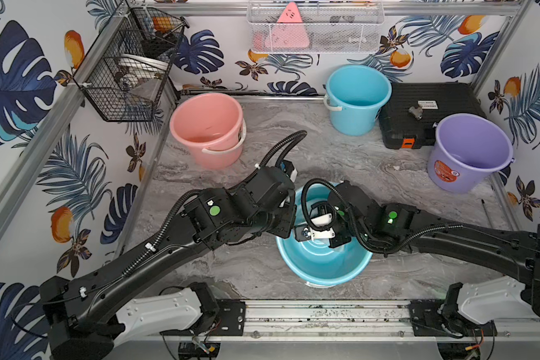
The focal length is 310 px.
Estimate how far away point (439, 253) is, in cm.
51.8
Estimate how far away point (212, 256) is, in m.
0.86
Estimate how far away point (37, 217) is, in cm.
67.2
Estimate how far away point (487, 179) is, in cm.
102.0
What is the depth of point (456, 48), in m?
1.08
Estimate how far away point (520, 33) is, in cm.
98.9
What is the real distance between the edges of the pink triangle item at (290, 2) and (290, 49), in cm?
13.3
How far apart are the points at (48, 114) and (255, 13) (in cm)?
58.9
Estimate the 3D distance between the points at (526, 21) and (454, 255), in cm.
83.4
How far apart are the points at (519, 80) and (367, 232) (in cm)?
77.0
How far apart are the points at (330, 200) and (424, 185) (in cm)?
51.8
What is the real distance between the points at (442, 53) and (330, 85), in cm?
43.3
